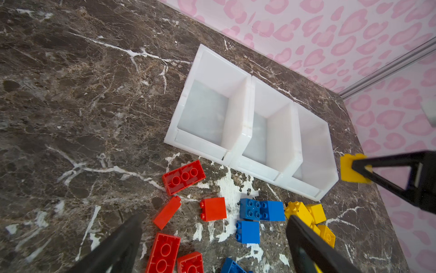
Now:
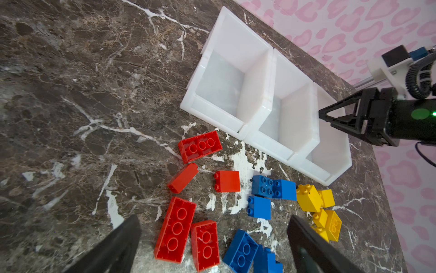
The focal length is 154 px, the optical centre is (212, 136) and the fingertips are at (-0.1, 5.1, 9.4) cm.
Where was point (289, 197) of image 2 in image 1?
[276, 219]
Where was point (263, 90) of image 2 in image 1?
[243, 118]
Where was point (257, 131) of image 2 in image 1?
[241, 156]
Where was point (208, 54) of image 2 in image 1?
[186, 92]
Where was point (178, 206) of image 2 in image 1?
[162, 243]
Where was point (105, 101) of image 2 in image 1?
[89, 144]
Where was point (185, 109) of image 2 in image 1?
[168, 143]
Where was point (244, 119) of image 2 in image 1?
[227, 146]
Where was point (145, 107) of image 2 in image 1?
[129, 144]
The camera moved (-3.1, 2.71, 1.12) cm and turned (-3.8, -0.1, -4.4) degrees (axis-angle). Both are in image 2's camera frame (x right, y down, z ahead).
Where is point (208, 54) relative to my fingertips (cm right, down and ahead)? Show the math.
Same point in image 1: (186, 92)
Lens distortion: small, but non-square pixels can throw off triangulation
Depth by eye ≈ 21.9 cm
Right of the camera ≈ -0.6 cm
Down from the camera ≈ -10.9 cm
From the fingertips = (right, down, depth) - fingertips = (-0.6, -10.9, 21.9) - (-0.1, 5.1, 9.4) = (-0.5, -16.0, 12.5) cm
Between the fingers? no
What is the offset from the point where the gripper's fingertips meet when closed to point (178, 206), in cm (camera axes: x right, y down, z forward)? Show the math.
Same point in image 1: (162, 243)
Lens distortion: small
Corrected for the turn = (162, 243) rotated by (3.8, 0.1, 4.4) degrees = (157, 225)
Parallax in x = 157 - 178 = -21 px
Pixels from centre = 157 - 212 = -55 px
Depth = (focal length · move right - pixels from centre · move ahead) / parallax = (154 · (-3.1) - (-55) · 1.12) / (-21) = (-477.4 - (-61.6)) / (-21) = -415.8 / (-21) = 19.8 cm
Right of the camera ≈ -4.3 cm
Down from the camera ≈ 8.5 cm
From the fingertips = (right, down, depth) - fingertips = (-4.3, 8.5, 19.8) - (-0.1, 5.1, 9.4) = (-4.2, 3.4, 10.4) cm
Between the fingers? no
